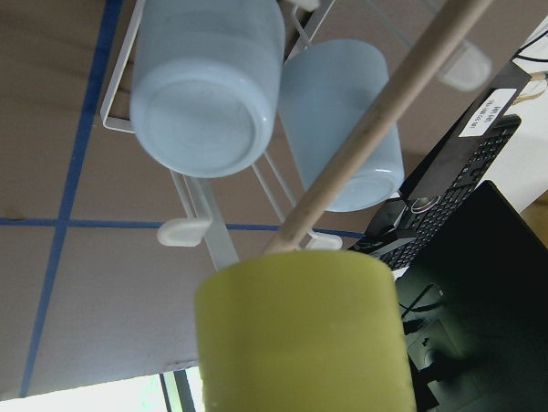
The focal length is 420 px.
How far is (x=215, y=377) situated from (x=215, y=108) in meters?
0.096

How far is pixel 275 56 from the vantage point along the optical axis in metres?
0.180

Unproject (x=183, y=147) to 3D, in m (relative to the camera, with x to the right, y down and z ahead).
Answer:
(-0.037, -0.024, 0.171)

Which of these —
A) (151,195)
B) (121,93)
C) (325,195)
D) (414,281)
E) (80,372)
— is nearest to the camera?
(325,195)

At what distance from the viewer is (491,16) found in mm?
400

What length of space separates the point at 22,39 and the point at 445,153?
54.7 centimetres

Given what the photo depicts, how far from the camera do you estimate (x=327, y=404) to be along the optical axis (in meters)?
0.101

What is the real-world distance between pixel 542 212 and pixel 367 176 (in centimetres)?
119.7

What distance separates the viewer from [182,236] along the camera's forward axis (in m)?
0.211

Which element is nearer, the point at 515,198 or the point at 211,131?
the point at 211,131

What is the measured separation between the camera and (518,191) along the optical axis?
0.998 m

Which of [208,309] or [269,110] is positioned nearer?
[208,309]

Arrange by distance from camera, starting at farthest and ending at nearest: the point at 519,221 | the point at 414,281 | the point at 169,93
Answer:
the point at 414,281
the point at 519,221
the point at 169,93

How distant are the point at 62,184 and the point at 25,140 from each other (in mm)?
55

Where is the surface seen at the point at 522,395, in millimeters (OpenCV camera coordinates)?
(322, 245, 545)

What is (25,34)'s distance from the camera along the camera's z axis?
0.263 meters

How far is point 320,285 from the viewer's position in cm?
11.1

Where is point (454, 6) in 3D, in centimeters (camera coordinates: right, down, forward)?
(6.6, -7.2, 15.4)

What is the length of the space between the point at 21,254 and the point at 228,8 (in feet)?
1.148

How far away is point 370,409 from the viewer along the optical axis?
0.339ft

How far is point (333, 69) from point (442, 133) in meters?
0.330

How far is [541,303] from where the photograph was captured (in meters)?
0.520

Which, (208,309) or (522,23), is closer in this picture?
(208,309)
